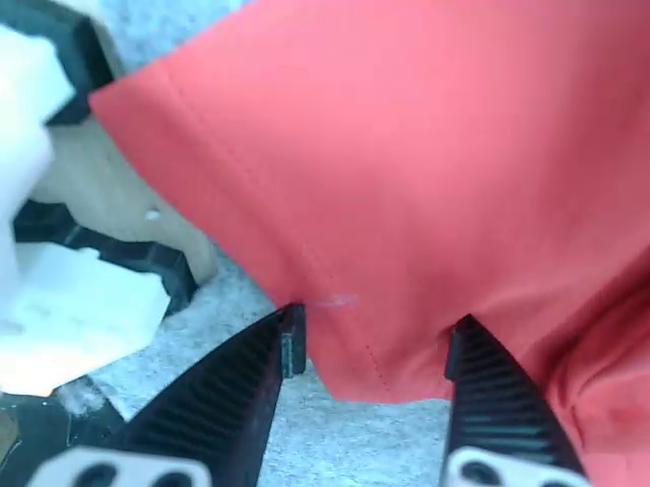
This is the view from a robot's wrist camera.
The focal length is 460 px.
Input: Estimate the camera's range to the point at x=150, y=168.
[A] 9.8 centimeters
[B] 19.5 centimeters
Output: [A]
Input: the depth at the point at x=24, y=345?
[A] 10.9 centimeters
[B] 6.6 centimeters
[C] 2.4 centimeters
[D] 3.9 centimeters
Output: [A]
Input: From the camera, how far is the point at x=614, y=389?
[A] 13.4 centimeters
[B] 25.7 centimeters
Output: [A]
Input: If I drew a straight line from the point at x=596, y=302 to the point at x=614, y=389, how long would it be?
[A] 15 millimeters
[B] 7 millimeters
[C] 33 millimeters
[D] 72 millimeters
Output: [C]
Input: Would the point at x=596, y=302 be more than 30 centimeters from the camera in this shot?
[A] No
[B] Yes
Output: [A]
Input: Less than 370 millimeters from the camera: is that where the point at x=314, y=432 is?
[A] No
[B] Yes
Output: [B]
